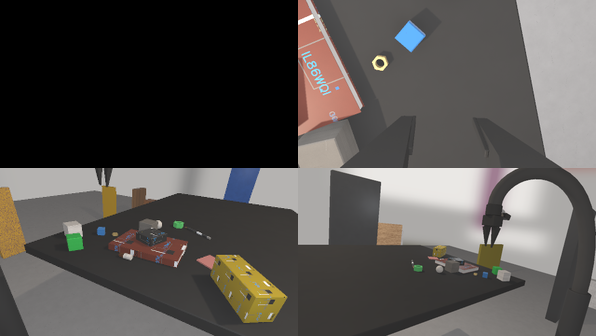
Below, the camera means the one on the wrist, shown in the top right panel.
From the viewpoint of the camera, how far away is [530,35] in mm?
1105

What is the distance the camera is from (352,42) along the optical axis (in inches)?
11.08

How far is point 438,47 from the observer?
294mm

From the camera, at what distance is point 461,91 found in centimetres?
31.2

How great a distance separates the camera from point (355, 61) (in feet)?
0.945

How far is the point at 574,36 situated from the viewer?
3.697 ft

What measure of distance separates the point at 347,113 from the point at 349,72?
0.049 m

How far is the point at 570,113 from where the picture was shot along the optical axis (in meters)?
1.235

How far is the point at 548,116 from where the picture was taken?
122.8cm

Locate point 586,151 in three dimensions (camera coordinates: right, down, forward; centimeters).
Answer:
(68.6, 33.2, 130.5)

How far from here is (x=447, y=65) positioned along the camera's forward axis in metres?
0.301

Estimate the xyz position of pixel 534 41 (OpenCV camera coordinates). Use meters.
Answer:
(0.376, -0.186, 1.115)

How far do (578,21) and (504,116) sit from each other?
3.176 feet

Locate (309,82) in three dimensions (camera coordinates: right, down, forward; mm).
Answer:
(-158, -2, 271)
